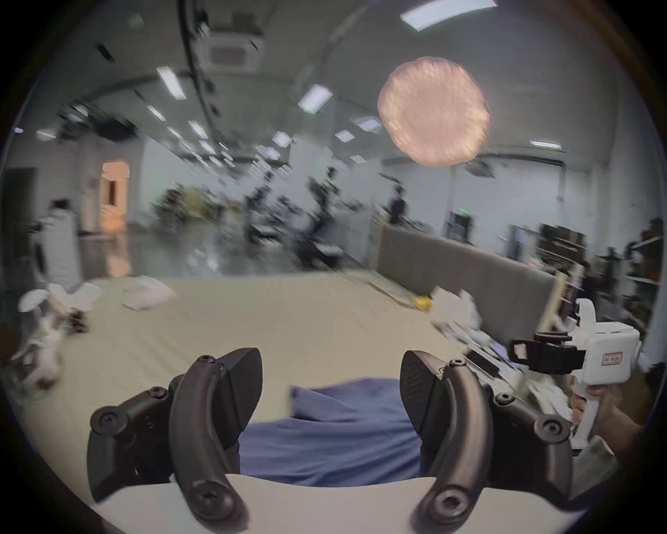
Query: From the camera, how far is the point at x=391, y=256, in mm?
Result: 1270 millimetres
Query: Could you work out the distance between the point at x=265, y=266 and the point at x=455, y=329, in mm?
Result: 2577 millimetres
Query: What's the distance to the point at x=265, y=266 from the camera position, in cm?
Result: 276.8 centimetres
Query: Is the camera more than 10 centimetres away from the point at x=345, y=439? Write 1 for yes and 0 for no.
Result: 1
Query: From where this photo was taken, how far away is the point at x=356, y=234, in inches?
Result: 137.5 inches
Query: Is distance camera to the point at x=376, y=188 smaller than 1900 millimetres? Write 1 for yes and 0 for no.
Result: 0
